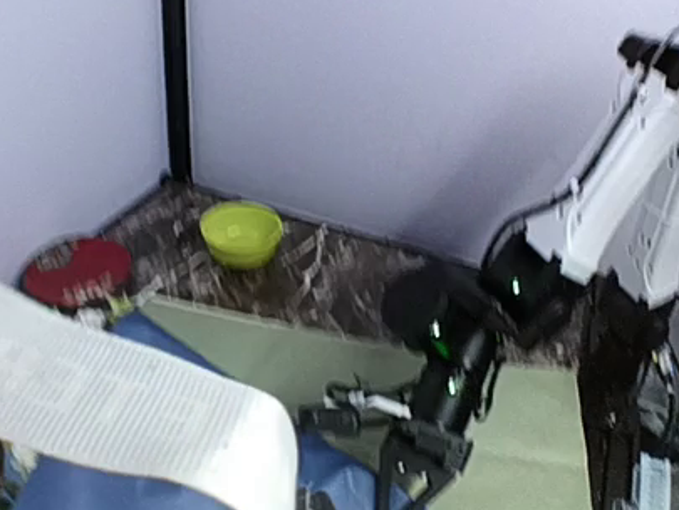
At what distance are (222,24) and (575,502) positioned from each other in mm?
839

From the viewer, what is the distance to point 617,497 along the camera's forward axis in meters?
0.525

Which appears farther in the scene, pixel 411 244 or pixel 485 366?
pixel 411 244

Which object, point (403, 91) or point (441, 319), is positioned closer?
point (441, 319)

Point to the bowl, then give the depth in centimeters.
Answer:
(240, 232), 83.2 centimeters

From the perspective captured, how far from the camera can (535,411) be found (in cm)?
62.2

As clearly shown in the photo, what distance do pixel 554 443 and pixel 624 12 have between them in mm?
535

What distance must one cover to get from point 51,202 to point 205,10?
1.311ft

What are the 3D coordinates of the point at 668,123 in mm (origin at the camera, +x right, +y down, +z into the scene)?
(266, -99, 403)

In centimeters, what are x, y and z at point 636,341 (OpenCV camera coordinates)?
(33.2, 10.0, 58.3)

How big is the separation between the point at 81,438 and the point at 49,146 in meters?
0.753

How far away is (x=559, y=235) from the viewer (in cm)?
45.4

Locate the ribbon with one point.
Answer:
[94,401]

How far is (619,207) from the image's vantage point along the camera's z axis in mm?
436

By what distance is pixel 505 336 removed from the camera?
0.465 m

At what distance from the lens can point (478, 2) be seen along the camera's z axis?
711mm

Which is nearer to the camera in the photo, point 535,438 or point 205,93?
point 535,438

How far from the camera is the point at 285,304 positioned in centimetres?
74.8

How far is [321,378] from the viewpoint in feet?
2.125
